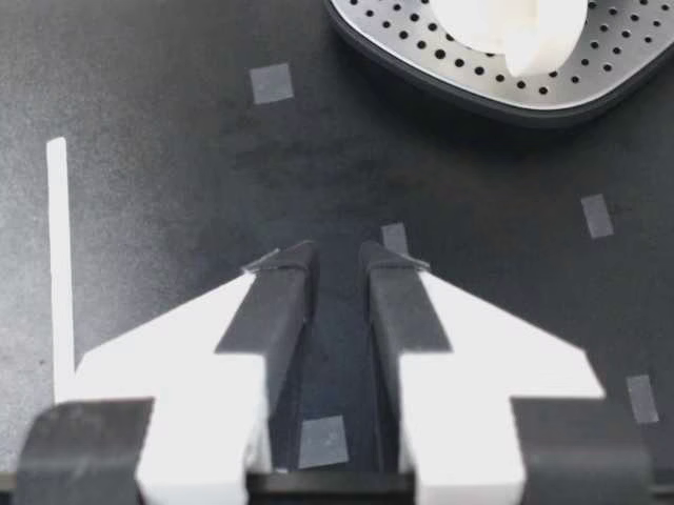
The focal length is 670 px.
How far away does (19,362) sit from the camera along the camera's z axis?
0.988ft

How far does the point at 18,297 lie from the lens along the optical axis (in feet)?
1.01

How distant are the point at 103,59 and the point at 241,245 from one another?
122mm

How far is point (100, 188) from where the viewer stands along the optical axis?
318 millimetres

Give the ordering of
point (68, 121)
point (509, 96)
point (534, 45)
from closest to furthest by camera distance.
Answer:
point (534, 45) < point (509, 96) < point (68, 121)

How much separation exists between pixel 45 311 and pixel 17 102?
0.357ft

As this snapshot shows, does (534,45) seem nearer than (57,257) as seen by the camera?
Yes

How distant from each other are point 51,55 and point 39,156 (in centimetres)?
5.5

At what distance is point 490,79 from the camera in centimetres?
27.8

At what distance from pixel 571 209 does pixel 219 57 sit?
18.2cm

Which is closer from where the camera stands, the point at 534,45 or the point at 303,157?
the point at 534,45

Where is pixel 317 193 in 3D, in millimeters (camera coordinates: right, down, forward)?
(-7, -32, 309)

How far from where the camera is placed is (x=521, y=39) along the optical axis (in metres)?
0.24

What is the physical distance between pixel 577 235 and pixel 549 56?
99 millimetres

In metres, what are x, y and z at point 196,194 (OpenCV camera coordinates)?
(-0.064, -0.032, 0.313)

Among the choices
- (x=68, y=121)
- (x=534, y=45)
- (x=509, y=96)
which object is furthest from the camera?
(x=68, y=121)

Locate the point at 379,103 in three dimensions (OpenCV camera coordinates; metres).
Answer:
(0.022, -0.075, 0.317)

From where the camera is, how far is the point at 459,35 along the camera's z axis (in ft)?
0.91

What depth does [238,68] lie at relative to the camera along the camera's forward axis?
0.33m

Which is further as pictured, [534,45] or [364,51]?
[364,51]

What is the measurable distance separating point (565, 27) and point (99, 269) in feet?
0.72

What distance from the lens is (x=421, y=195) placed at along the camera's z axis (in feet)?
1.00

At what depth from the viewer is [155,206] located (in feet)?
1.03
